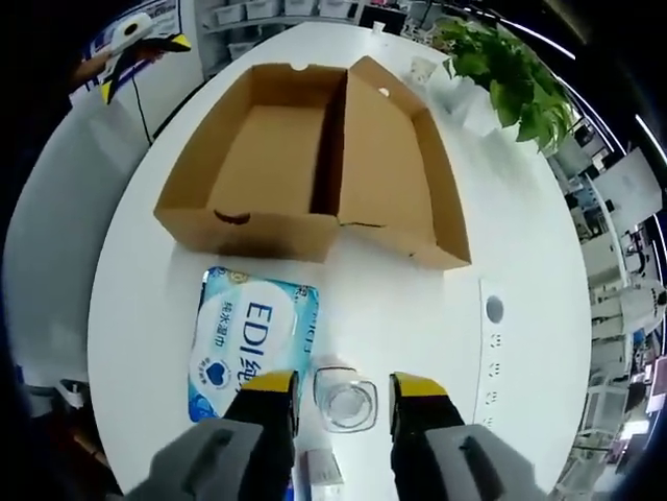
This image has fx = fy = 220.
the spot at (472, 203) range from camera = 0.308 m
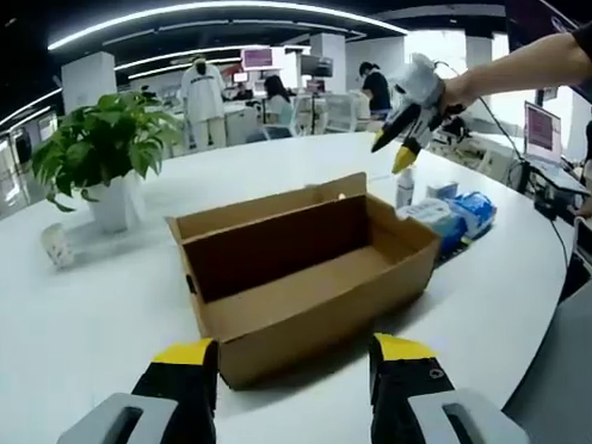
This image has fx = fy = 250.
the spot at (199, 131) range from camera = 2.576 m
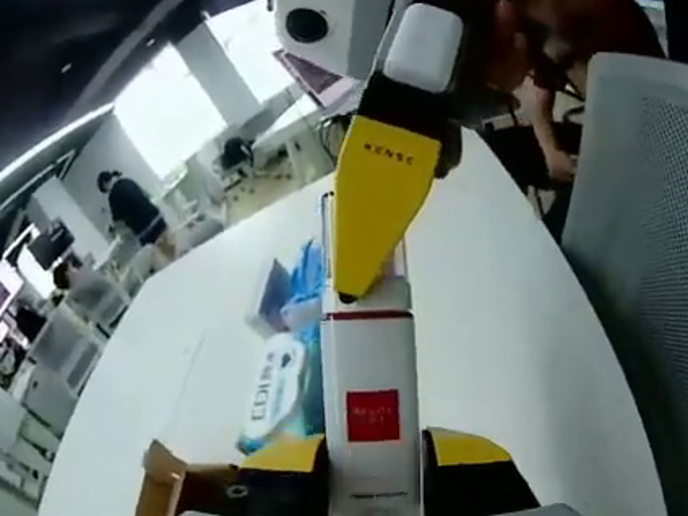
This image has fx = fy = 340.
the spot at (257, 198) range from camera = 3.872 m
